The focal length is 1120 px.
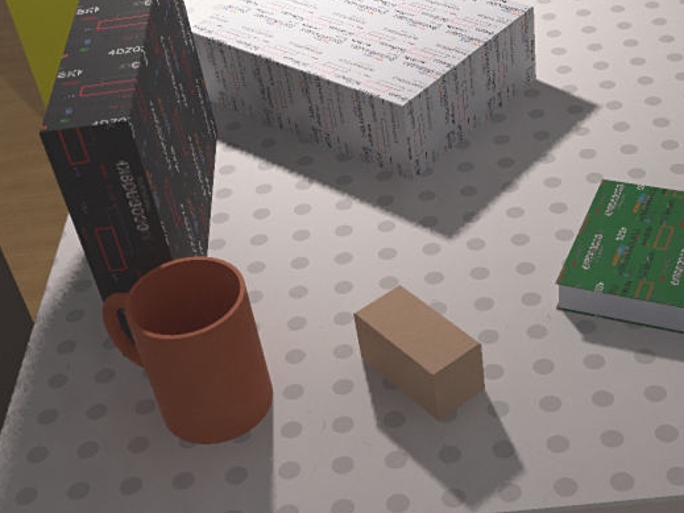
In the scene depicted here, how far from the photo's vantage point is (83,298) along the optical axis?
88.0cm

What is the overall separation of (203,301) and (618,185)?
0.33 m

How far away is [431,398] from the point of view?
721 mm

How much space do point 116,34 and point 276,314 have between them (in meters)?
0.23

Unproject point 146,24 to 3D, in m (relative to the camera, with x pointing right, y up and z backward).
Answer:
(-0.135, 0.161, -0.791)

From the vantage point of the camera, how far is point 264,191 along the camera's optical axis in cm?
95.5

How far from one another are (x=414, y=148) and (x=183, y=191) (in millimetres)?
200

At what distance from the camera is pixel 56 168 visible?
0.71 metres

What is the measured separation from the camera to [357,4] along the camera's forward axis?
3.387 ft

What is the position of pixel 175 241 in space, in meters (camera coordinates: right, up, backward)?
(-0.115, 0.010, -0.785)

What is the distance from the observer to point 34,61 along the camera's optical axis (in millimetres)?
2642

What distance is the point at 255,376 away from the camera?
73.4 cm

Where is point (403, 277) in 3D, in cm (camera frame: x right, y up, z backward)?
(4.7, -1.6, -84.5)

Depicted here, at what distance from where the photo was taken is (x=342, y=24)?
100.7cm

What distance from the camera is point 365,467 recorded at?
710 mm

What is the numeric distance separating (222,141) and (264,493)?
16.13 inches
